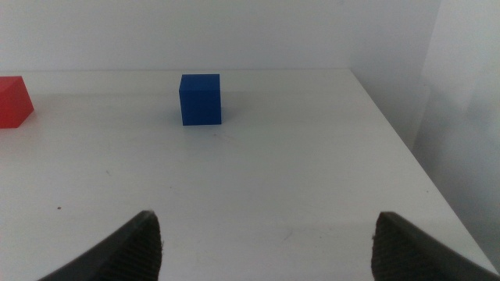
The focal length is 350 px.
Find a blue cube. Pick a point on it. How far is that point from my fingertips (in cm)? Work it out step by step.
Where the fingertips would meet: pixel (266, 237), depth ≈ 11.9 cm
Blue cube: pixel (200, 85), depth ≈ 45.3 cm
Ahead = object depth - fingertip depth = 45.3 - 11.9 = 33.4 cm
Right of the fingertips ≈ -6.4 cm
Down from the fingertips ≈ -10.5 cm
Total distance = sqrt(ahead^2 + right^2 + down^2) = sqrt(33.4^2 + (-6.4)^2 + (-10.5)^2) = 35.6 cm
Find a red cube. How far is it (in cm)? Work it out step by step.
Location: (16, 105)
Edge pixels: (16, 76), (16, 127)
Apparent size = 127 - 76 = 51 px
True size ≈ 6.7 cm
Distance from the camera = focal length * true size / apparent size = 350 * 6.7 / 51 = 46.0 cm
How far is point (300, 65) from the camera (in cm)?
65.5
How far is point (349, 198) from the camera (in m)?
0.352
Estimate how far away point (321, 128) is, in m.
0.469
